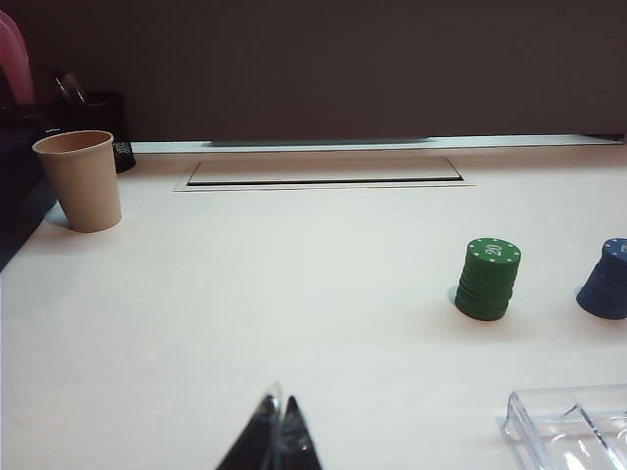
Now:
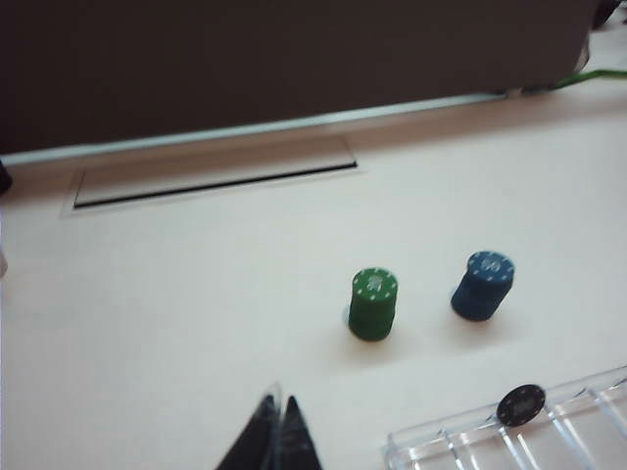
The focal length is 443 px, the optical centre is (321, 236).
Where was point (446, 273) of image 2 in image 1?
[568, 274]
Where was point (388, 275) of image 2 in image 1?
[510, 245]
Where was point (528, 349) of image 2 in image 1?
out of view
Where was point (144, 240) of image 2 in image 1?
[248, 214]
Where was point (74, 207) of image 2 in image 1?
[187, 184]
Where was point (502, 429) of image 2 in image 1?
out of view
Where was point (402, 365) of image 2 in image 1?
[520, 346]
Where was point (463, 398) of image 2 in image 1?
[599, 386]
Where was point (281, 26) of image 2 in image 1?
[401, 45]
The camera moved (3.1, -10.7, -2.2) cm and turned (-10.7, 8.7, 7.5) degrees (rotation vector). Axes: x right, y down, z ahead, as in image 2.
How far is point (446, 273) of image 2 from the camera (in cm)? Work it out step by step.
Same point in image 1: (568, 274)
Lens distortion: small
Without the rotation = (568, 274) rotated by (10.7, -8.7, -7.5) degrees = (485, 165)
Disparity in y = 165 - 273 = -108 px
Pixels from centre = 165 - 236 = -71 px
Depth = (focal length * move down - pixels from centre * move ahead) / disparity = (443 * (-10.7) - (-71) * (-2.2)) / (-108) = (-4740.1 - 156.2) / (-108) = -4896.3 / (-108) = 45.3 cm
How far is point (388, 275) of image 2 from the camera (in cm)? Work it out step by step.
Same point in image 1: (510, 245)
Lens distortion: small
Without the rotation = (510, 245) rotated by (10.7, -8.7, -7.5) degrees = (432, 143)
Disparity in y = 143 - 275 = -132 px
Pixels from centre = 143 - 236 = -93 px
Depth = (focal length * move down - pixels from centre * move ahead) / disparity = (443 * (-10.7) - (-93) * (-2.2)) / (-132) = (-4740.1 - 204.6) / (-132) = -4944.7 / (-132) = 37.5 cm
